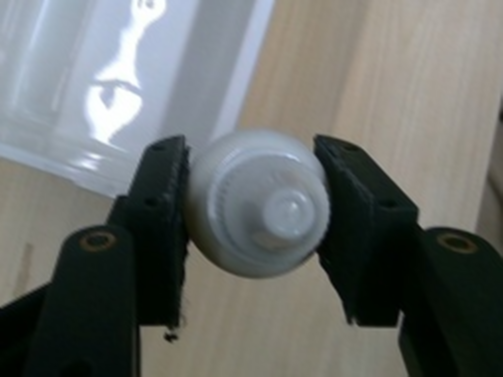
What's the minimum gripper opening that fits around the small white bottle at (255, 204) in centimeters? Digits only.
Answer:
2.8
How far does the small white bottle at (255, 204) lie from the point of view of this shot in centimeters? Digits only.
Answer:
8.0
